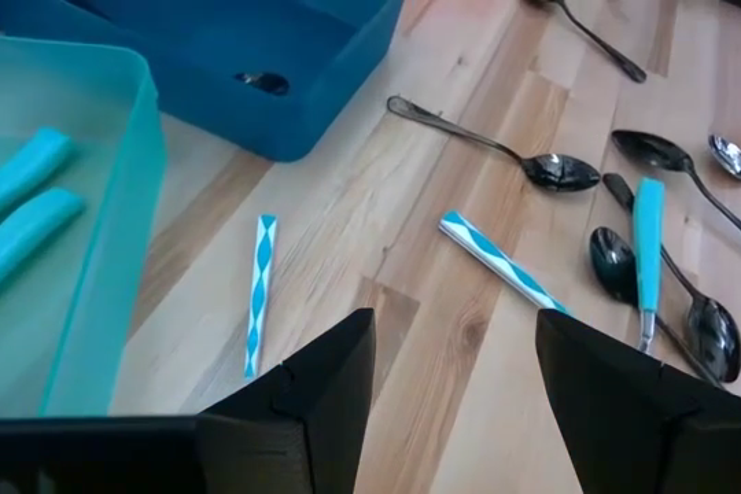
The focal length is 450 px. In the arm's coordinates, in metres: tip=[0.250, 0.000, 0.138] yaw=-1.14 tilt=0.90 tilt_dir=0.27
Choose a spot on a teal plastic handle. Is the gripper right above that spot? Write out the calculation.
Teal plastic handle: pixel (651, 190)
Going straight down, the gripper lands at: (380, 428)
Error right in the picture ≈ 0.192 m
Error up in the picture ≈ 0.168 m
Picture right, in the arm's axes = (cos(yaw), sin(yaw)) = (cos(-1.14), sin(-1.14)) = (0.418, -0.909)
Picture up, in the arm's axes = (-sin(yaw), cos(yaw)) = (0.909, 0.418)
Move = error right * picture right + error up * picture up = 0.192 * (0.418, -0.909) + 0.168 * (0.909, 0.418) = (0.233, -0.104) m
Goal = tip + move = (0.250, 0.000) + (0.233, -0.104) = (0.483, -0.104) m
Distance to move = sqrt(0.233^2 + (-0.104)^2) = 0.255 m
Lined up (within 0.02 m)? 0.255 >= 0.02, so no
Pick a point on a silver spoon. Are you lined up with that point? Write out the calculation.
Silver spoon: pixel (727, 153)
Going straight down, the gripper lands at: (380, 428)
Error right in the picture ≈ 0.293 m
Error up in the picture ≈ 0.231 m
Picture right, in the arm's axes = (cos(yaw), sin(yaw)) = (cos(-1.14), sin(-1.14)) = (0.418, -0.909)
Picture up, in the arm's axes = (-sin(yaw), cos(yaw)) = (0.909, 0.418)
Move = error right * picture right + error up * picture up = 0.293 * (0.418, -0.909) + 0.231 * (0.909, 0.418) = (0.332, -0.170) m
Goal = tip + move = (0.250, 0.000) + (0.332, -0.170) = (0.582, -0.170) m
Distance to move = sqrt(0.332^2 + (-0.170)^2) = 0.373 m
Lined up (within 0.02 m)? 0.373 >= 0.02, so no
